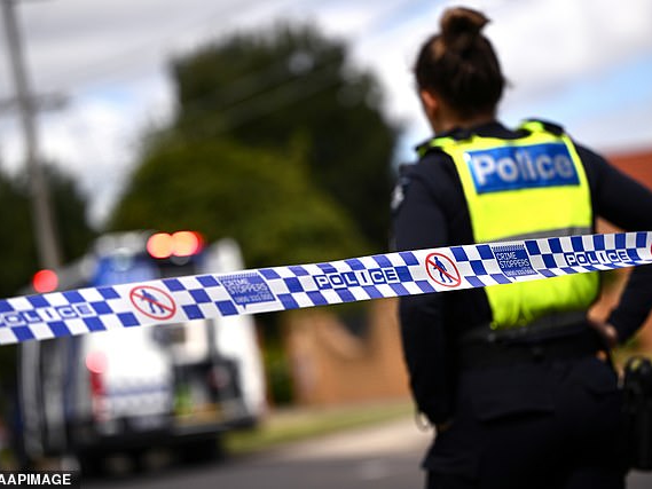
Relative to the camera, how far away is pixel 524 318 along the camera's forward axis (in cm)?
340

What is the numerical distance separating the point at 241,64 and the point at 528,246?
4927cm

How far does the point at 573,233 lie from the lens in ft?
11.7

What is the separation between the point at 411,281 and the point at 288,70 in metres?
41.1

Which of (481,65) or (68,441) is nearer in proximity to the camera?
(481,65)

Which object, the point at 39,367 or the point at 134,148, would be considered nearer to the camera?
the point at 39,367

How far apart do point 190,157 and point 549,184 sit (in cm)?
3647

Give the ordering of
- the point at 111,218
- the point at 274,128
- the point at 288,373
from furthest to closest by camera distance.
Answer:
the point at 274,128, the point at 111,218, the point at 288,373

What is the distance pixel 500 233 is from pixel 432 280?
26 centimetres

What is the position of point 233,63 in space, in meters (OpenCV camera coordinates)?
(-3.67, -7.15, 52.39)

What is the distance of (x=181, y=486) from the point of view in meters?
14.7

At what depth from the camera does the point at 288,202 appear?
38983mm

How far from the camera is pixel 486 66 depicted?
3.58 m

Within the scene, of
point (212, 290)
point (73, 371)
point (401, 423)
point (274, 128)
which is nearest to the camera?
point (212, 290)

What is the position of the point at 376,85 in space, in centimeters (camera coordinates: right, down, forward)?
(201, -635, 5279)

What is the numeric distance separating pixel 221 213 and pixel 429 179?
34.5 metres

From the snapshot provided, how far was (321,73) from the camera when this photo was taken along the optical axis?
4972 centimetres

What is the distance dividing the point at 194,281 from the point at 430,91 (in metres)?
0.86

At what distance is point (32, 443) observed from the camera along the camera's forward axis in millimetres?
17433

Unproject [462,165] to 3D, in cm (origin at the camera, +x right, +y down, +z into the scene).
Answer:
(36, -21, 349)

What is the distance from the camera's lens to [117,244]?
54.1 feet

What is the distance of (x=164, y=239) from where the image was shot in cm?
1641

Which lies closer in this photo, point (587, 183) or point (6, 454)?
point (587, 183)
